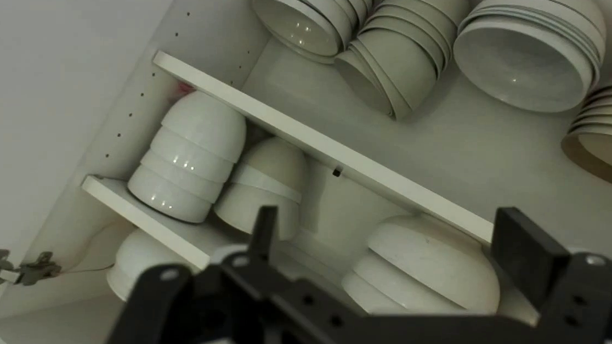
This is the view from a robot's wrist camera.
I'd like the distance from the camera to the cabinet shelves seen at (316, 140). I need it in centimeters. about 47.9cm
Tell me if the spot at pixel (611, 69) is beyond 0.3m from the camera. yep
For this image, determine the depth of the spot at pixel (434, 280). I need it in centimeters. about 44.2cm
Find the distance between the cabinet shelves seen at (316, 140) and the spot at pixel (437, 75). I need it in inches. about 10.1in
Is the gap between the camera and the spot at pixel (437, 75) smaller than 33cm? nope
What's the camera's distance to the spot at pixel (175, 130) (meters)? about 0.550m
